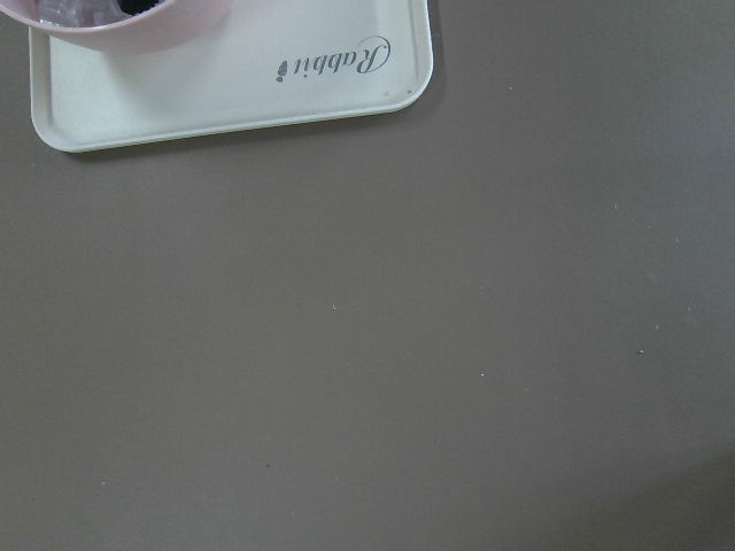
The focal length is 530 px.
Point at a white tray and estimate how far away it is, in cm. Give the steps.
Pixel: (95, 100)
Edge pixels: (31, 92), (430, 41)
Span in the image = √((430 − 31)² + (92 − 41)²) = 402 px
Physical span ≈ 30.7 cm
Distance from the camera = focal length × physical span / span in the image = 530 × 30.7 / 402 = 40.5 cm
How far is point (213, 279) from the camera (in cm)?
39.4
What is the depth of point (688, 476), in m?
0.353
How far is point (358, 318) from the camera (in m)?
0.382
